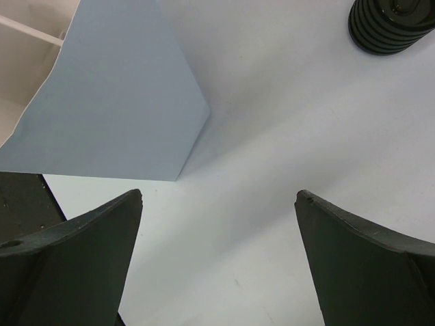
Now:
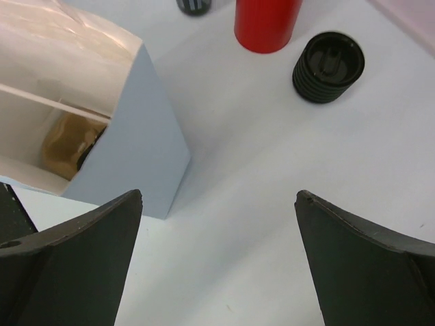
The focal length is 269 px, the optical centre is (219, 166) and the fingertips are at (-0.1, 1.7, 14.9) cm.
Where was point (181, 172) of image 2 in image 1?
[196, 130]
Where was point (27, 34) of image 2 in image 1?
out of view
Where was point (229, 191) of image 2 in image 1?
[251, 156]
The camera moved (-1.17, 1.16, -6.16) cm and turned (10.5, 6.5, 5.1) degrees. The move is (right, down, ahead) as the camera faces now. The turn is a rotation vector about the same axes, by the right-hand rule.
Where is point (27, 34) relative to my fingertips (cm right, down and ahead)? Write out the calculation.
Same point in image 1: out of view, so can't triangulate
Depth ≈ 24.9 cm
Right of the camera ≈ -18.1 cm
Down from the camera ≈ -12.4 cm
Offset = (right, down, depth) − fingertips = (-18.1, -12.4, 24.9) − (-0.1, 1.7, 14.9) = (-18.0, -14.1, 10.0) cm
If I closed now, would that point be between the fingertips? no
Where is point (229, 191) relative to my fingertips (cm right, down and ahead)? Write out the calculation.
Same point in image 1: (251, 156)
Lens distortion: small
Corrected for the turn = (251, 156) rotated by (-10.5, -6.5, -5.1) degrees = (222, 204)
Shift in y = 204 − 191 = 13 px
Pixels from centre = 204 − 166 = 38 px
Depth = (focal length × move down − pixels from centre × move ahead) / shift = (269 × 1.16 − 38 × (-6.16)) / 13 = (312.04 − (-234.08)) / 13 = 546.12 / 13 = 42.0 cm
Right of the camera = (x − centre x) × depth / focal length = (229 − 219) × 42.0 / 269 = 1.6 cm
Down from the camera = (y − centre y) × depth / focal length = (191 − 166) × 42.0 / 269 = 3.9 cm
Offset = (right, down, depth) − fingertips = (1.6, 3.9, 42.0) − (-0.1, 1.7, 14.9) = (1.7, 2.2, 27.1) cm
If I closed now, would that point be between the fingertips? no
